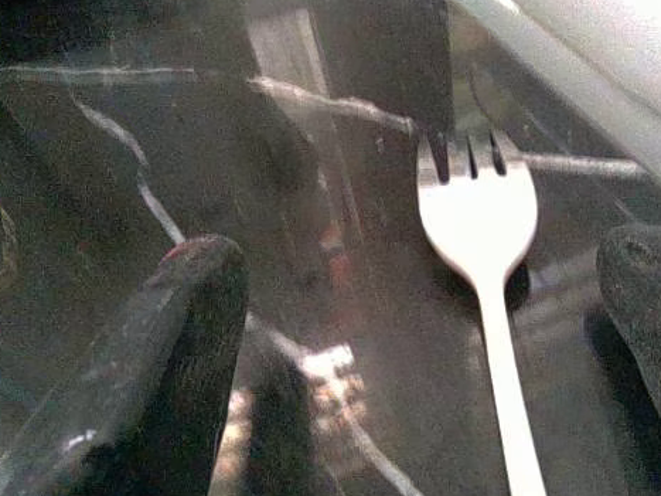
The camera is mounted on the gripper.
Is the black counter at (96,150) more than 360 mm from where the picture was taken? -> no
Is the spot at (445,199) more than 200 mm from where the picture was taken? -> no
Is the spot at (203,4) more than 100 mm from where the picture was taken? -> yes
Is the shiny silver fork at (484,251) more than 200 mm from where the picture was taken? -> no
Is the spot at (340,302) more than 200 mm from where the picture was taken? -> no
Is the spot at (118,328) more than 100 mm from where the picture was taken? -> no
